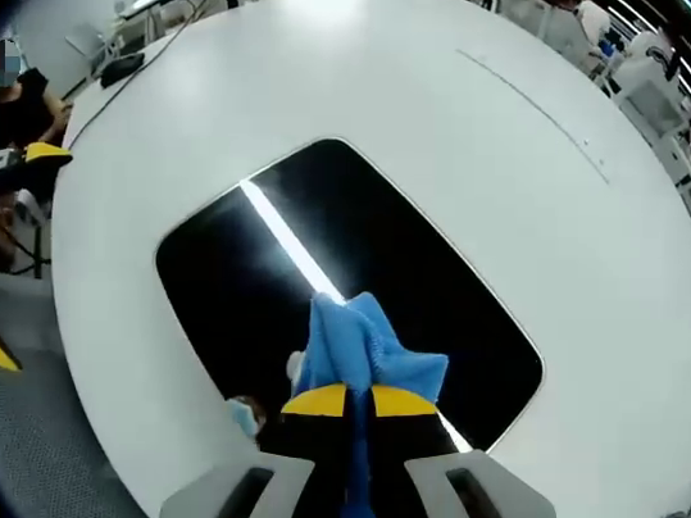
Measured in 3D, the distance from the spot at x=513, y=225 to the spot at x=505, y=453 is 16.4 centimeters.
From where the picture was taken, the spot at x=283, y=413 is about 7.7 centimeters away.
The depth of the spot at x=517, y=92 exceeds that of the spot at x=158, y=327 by 12.7 centimeters.
